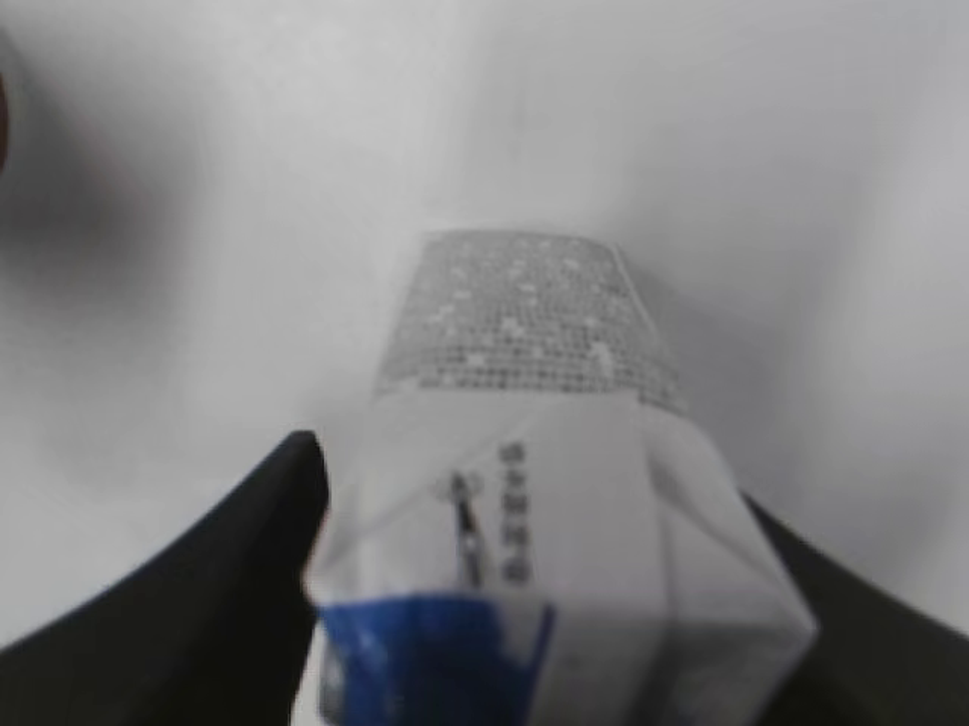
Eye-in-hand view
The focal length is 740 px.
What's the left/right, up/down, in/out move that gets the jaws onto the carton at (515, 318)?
right: 0.4 centimeters, up: 4.0 centimeters and back: 2.2 centimeters
